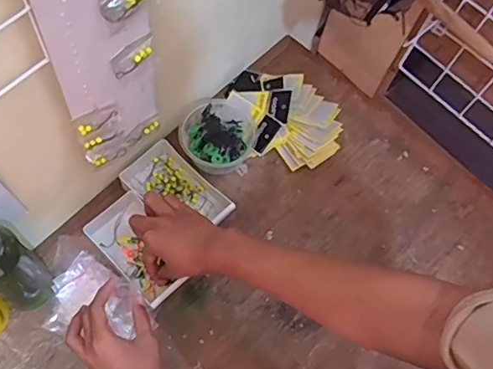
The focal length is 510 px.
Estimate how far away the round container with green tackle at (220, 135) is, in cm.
70.1
